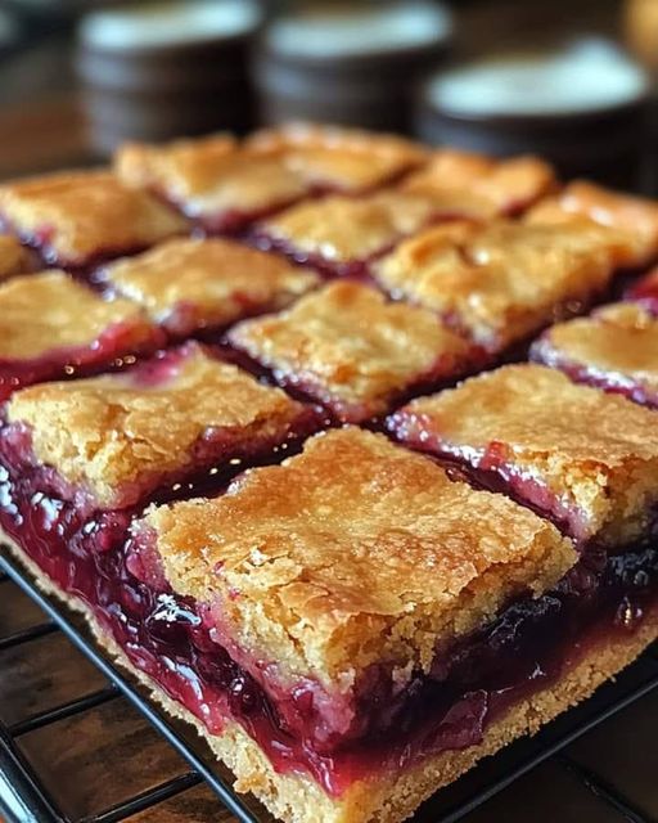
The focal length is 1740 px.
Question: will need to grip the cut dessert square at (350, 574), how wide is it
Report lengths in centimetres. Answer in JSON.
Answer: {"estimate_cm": 5.0}

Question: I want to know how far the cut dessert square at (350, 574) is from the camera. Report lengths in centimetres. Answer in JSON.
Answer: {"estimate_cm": 28.3}

